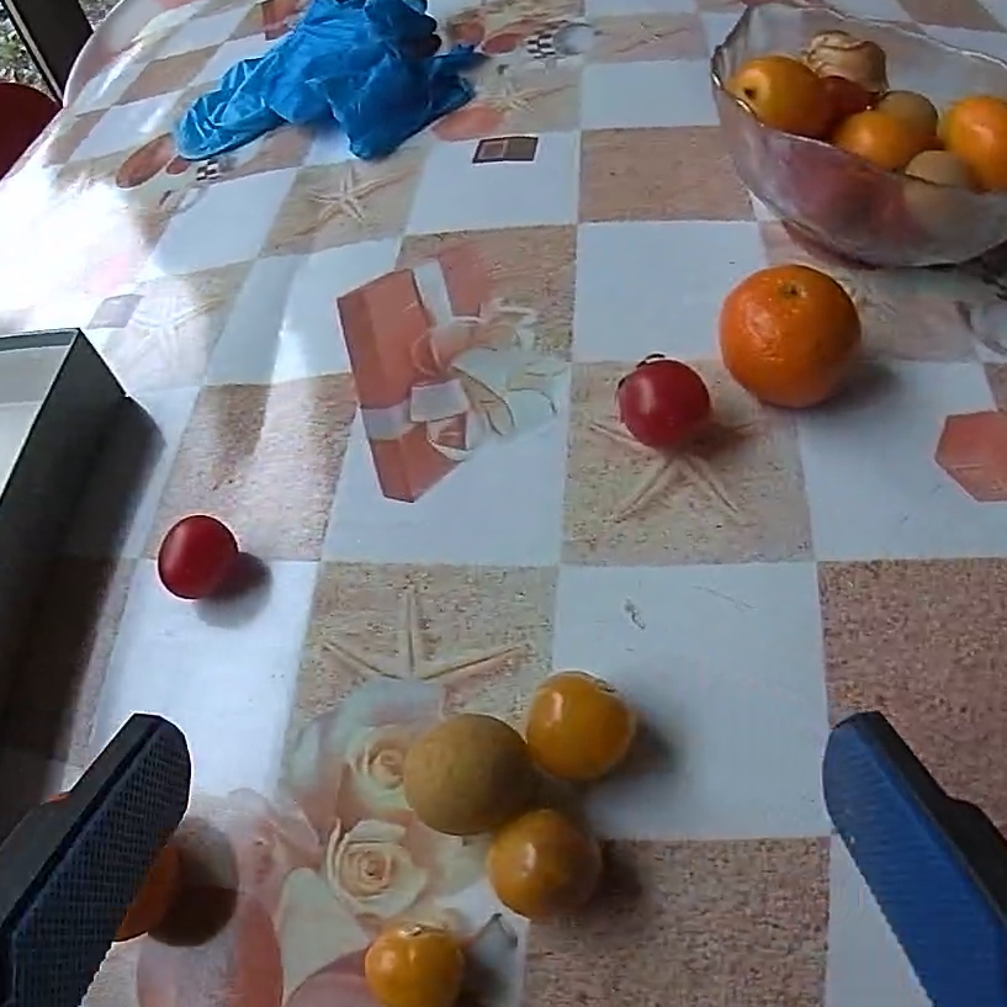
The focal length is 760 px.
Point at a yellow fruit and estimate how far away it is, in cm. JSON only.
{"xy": [581, 724], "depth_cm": 14.4}
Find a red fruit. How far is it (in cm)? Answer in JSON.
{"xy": [662, 396], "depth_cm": 18.3}
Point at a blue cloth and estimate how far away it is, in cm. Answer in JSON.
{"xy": [361, 62], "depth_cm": 30.0}
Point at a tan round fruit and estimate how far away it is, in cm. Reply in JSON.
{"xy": [464, 774], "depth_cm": 14.1}
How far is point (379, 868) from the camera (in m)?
0.153
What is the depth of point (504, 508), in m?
0.196
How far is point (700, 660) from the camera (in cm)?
16.6
